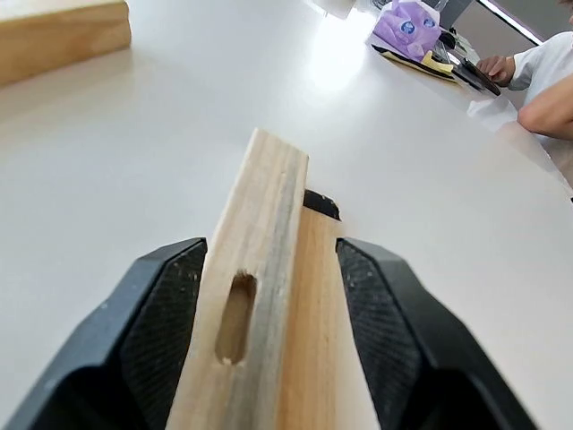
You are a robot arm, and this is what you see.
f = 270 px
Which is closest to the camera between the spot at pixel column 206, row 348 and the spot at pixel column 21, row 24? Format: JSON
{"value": "spot at pixel column 206, row 348"}

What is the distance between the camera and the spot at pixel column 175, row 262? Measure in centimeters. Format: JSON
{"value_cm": 7.6}

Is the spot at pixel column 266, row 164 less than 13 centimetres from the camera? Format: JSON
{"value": false}

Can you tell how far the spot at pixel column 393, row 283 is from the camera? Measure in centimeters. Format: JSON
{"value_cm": 6.6}

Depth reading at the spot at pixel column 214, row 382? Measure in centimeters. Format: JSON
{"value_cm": 9.0}

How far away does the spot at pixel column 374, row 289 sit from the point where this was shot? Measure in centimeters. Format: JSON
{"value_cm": 7.1}

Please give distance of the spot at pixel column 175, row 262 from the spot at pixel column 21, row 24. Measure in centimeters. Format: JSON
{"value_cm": 17.1}

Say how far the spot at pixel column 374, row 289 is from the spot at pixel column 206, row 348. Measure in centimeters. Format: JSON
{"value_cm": 6.1}

